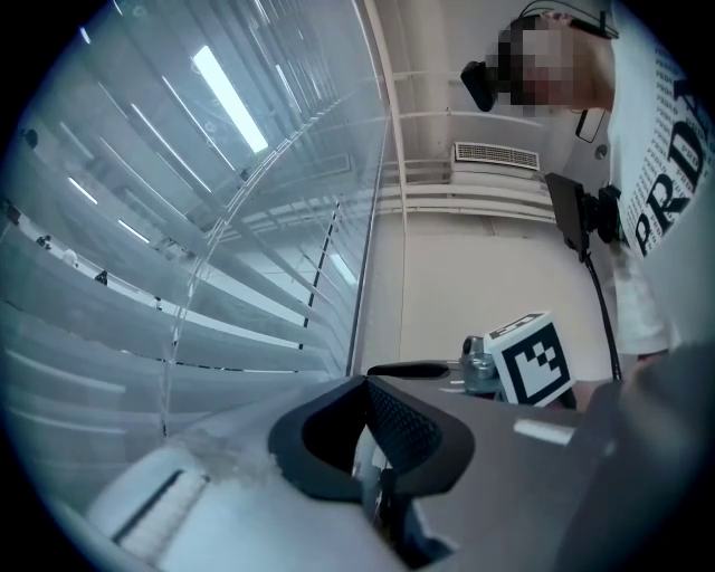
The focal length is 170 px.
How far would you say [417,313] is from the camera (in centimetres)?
141.3

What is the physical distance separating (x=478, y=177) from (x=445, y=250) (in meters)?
0.817

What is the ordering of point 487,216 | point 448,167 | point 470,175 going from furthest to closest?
point 487,216, point 448,167, point 470,175

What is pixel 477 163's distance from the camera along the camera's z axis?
1180 mm

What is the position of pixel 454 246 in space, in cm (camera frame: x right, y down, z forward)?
(99.3, -43.8, 164.6)

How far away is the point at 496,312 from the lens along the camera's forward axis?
1.289m

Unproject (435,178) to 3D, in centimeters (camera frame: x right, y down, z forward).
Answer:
(84.1, -124.4, 163.5)

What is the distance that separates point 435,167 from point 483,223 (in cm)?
89.2

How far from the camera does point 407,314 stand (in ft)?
4.662

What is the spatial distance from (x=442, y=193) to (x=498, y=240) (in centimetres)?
88.0

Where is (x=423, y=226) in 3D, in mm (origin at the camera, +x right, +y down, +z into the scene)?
(726, -707, 1822)

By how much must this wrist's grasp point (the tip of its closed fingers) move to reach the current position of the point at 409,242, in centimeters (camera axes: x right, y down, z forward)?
(51.1, -53.0, 163.3)

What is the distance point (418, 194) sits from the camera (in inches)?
58.52

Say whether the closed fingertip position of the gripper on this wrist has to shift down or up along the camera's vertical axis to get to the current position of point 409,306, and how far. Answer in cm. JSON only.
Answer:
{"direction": "down", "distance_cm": 11.9}

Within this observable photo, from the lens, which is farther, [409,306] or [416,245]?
[416,245]

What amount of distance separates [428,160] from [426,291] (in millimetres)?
1392

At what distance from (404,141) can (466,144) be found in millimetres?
707

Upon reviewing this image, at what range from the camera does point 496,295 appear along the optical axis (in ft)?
4.428

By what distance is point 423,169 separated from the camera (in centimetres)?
157.9

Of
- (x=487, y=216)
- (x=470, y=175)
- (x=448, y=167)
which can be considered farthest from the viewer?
(x=487, y=216)

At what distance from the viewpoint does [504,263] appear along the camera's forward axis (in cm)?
146.9

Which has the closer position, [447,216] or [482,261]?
[482,261]

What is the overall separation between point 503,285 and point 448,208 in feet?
3.111

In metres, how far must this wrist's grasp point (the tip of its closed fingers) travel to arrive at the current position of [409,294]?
1.453

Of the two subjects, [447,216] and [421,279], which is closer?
[421,279]

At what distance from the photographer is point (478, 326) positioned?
1273 mm
